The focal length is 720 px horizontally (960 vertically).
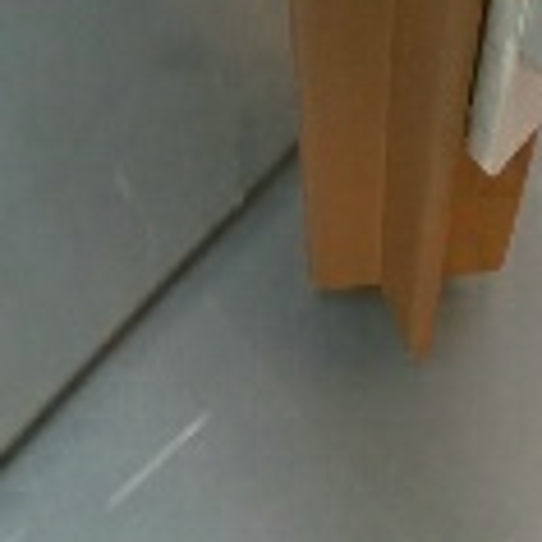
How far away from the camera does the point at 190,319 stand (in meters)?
0.209

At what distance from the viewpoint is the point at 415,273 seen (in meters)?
0.160

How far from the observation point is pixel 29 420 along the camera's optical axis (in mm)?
193

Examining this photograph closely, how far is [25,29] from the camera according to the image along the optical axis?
18.0cm

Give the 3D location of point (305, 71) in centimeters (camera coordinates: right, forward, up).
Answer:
(0.7, 13.9, 2.9)

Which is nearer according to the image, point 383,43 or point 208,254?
point 383,43

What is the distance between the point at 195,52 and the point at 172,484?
86 millimetres

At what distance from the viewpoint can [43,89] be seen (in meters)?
0.184

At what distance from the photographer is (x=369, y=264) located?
18.0 cm

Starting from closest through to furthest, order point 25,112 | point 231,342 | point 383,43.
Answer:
point 383,43
point 25,112
point 231,342

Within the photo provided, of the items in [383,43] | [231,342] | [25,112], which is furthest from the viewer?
[231,342]

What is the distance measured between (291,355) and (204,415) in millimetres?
26

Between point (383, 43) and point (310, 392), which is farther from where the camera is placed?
point (310, 392)

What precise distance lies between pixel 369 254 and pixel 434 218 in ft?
0.112

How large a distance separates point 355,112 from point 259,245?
7.6cm

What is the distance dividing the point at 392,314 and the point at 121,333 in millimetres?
74

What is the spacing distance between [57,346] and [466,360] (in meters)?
0.108

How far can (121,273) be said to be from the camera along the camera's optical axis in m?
0.199

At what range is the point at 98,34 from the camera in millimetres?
188

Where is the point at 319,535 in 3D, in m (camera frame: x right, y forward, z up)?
(0.012, 0.184, -0.049)

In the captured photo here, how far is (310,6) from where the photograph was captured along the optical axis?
129mm

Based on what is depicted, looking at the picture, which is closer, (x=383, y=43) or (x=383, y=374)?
(x=383, y=43)

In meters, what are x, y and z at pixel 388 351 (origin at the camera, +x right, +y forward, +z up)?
(0.033, 0.200, -0.017)
